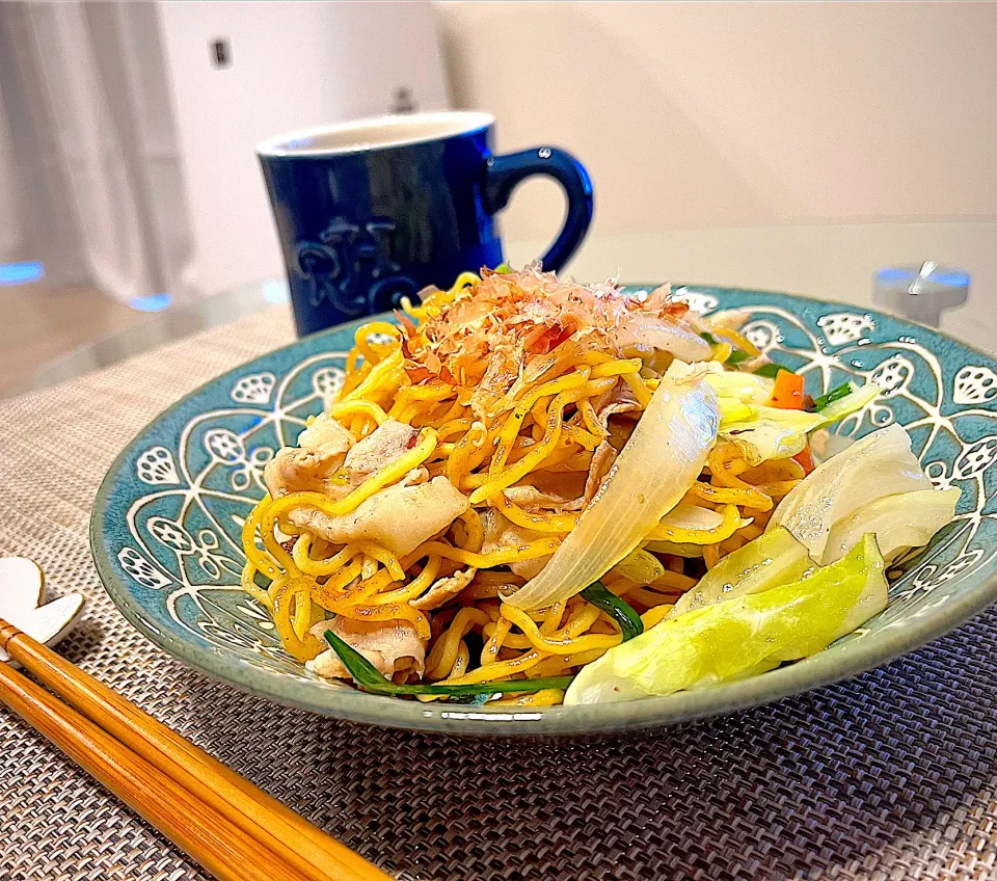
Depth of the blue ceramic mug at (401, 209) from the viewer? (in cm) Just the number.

46.6

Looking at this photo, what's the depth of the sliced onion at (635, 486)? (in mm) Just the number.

329

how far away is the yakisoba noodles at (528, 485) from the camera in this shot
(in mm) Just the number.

352

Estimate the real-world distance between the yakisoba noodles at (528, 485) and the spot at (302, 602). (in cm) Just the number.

6.1

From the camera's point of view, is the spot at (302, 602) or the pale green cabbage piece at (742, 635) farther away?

spot at (302, 602)

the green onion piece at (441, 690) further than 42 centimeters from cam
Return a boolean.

False

